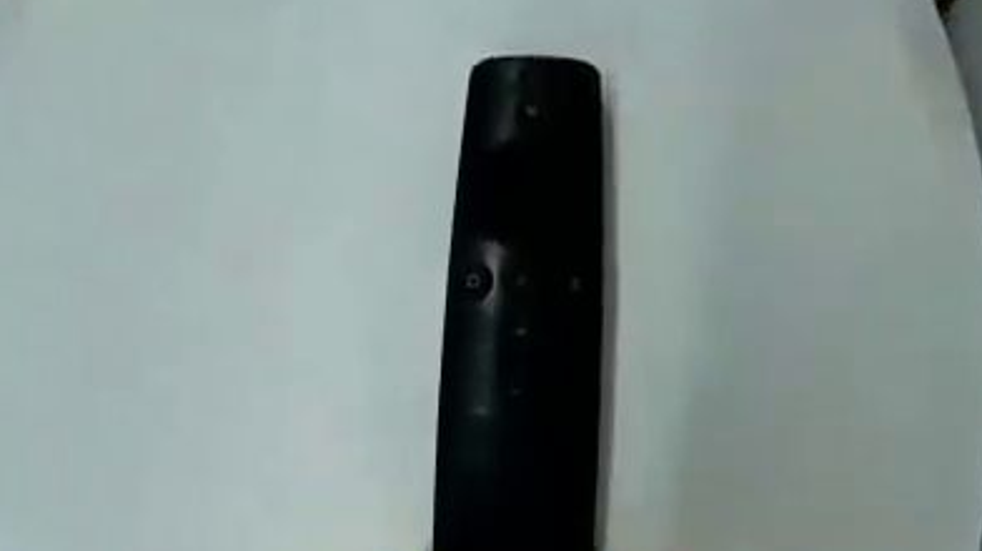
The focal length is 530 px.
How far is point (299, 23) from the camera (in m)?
0.167
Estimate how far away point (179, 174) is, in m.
0.157
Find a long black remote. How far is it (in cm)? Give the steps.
Pixel: (524, 309)
Endpoints: (443, 347), (598, 350)
Apparent size = sqrt((598 - 443)^2 + (350 - 347)^2) = 155 px
Physical size: about 3.5 cm
Depth = focal length * physical size / apparent size = 530 * 3.5 / 155 = 12.0 cm
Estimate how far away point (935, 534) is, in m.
0.120
